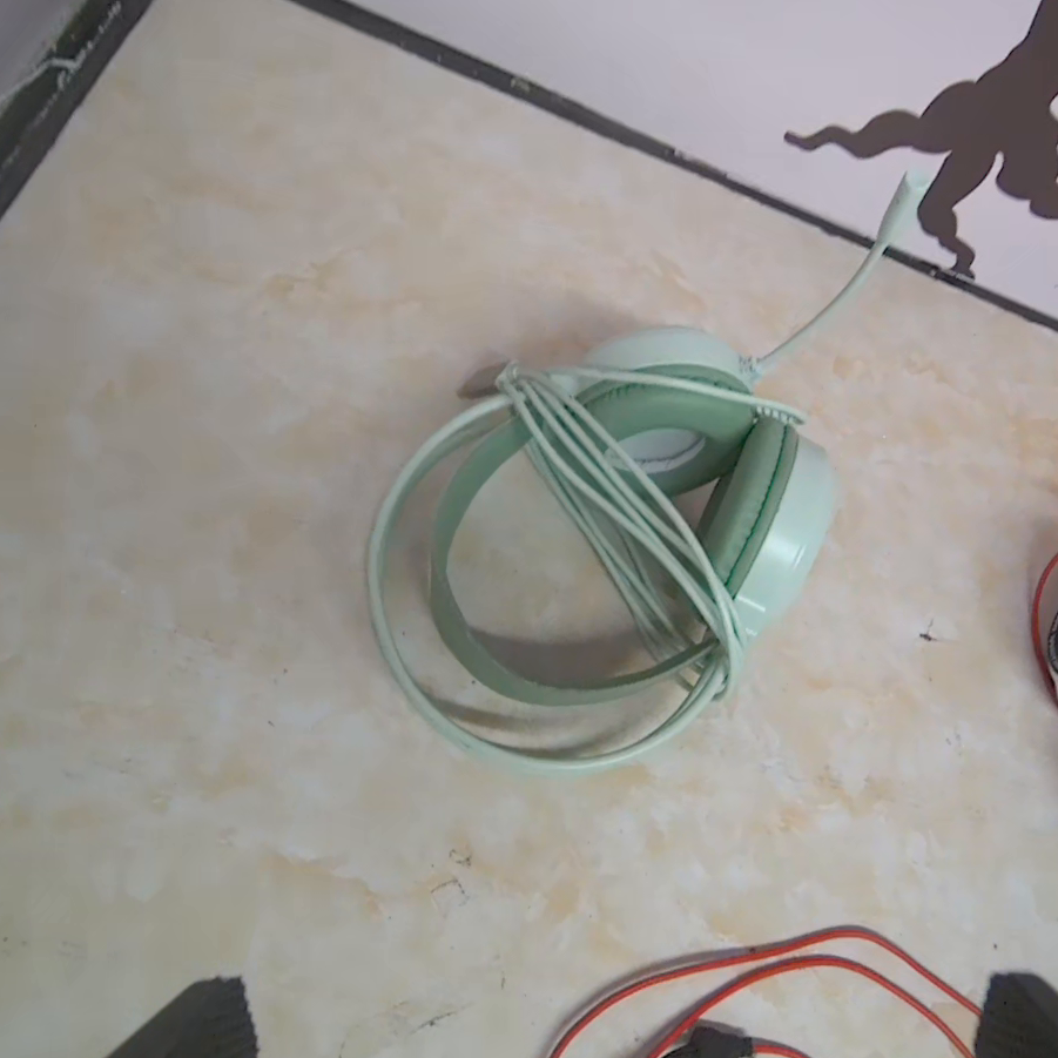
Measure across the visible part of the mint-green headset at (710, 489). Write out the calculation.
True span ≈ 14.0 cm
Edges: (587, 356), (802, 587)
Span in the image = √((802 - 587)² + (587 - 356)²) = 316 px
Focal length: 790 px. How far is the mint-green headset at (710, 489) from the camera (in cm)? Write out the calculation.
Distance from the camera = focal length · true span / span in the image = 790 · 14.0 / 316 = 35.0 cm
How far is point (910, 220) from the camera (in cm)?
62.2
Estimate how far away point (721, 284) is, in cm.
53.1
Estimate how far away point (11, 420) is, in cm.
35.3
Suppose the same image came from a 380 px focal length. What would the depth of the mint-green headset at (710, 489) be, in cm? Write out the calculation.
Distance from the camera = focal length · true span / span in the image = 380 · 14.0 / 316 = 16.8 cm
